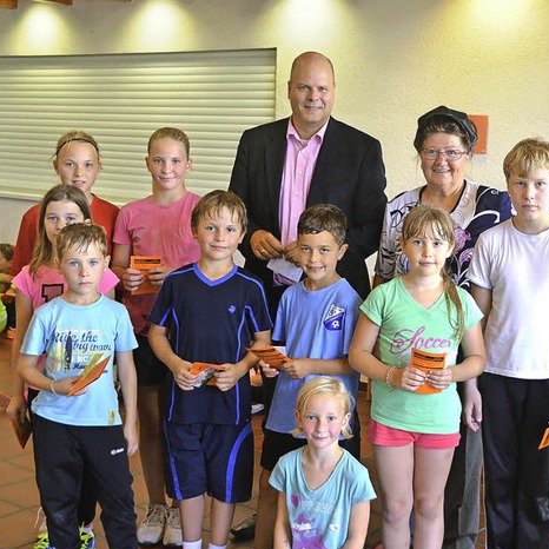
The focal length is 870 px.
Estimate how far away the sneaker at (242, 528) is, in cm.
371.5
